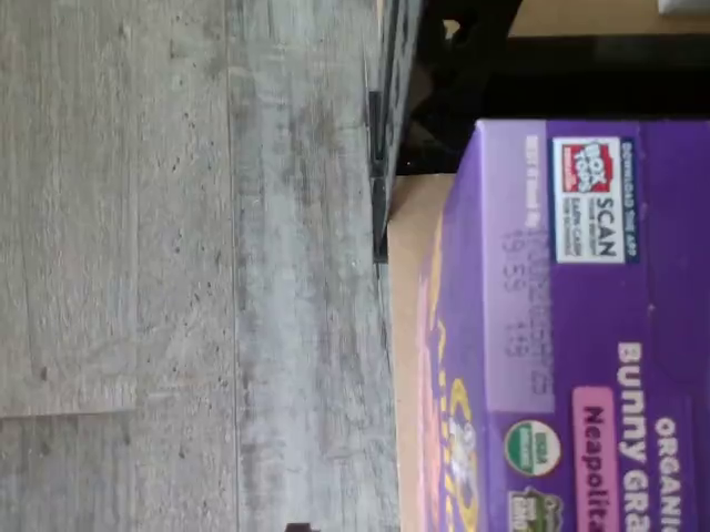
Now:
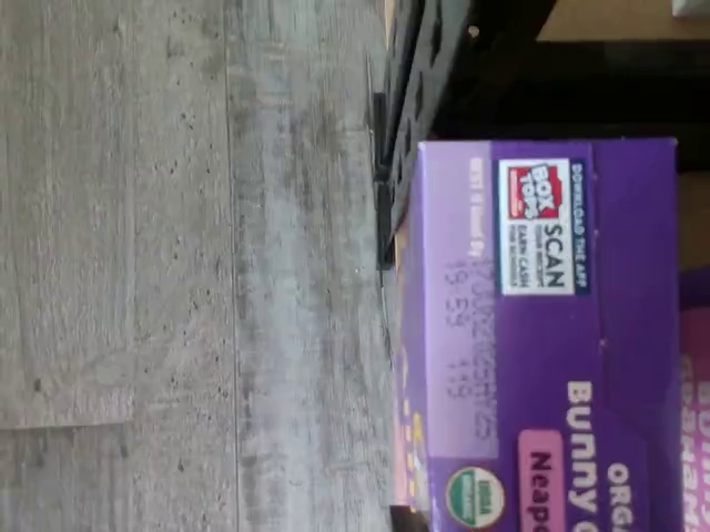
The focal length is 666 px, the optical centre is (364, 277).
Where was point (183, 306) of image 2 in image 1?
[185, 298]
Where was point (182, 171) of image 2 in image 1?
[184, 167]
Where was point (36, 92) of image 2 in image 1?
[44, 92]
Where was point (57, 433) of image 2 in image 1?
[62, 421]
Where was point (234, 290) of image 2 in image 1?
[234, 283]
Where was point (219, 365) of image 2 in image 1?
[219, 355]
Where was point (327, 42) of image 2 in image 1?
[325, 43]
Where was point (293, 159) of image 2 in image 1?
[292, 155]
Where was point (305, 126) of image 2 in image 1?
[304, 124]
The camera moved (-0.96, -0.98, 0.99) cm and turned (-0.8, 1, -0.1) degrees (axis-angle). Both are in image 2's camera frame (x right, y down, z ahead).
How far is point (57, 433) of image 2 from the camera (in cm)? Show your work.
Match in image 1: (62, 421)
Lens distortion: small
Without the rotation = (62, 421) rotated by (0.8, -1, 0.1) degrees = (49, 412)
Shift in y = 412 - 433 = -21 px
Pixels from centre = 412 - 277 = 135 px
Depth = (focal length × move down - pixels from centre × move ahead) / shift = (666 × (-0.98) - 135 × 0.99) / (-21) = (-652.68 - 133.65) / (-21) = -786.33 / (-21) = 37.4 cm
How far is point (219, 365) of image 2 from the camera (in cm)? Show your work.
Match in image 1: (219, 355)
Lens distortion: small
Without the rotation = (219, 355) rotated by (0.8, -1, 0.1) degrees = (207, 346)
Shift in y = 346 - 365 = -19 px
Pixels from centre = 346 - 277 = 69 px
Depth = (focal length × move down - pixels from centre × move ahead) / shift = (666 × (-0.98) - 69 × 0.99) / (-19) = (-652.68 - 68.31) / (-19) = -720.99 / (-19) = 37.9 cm
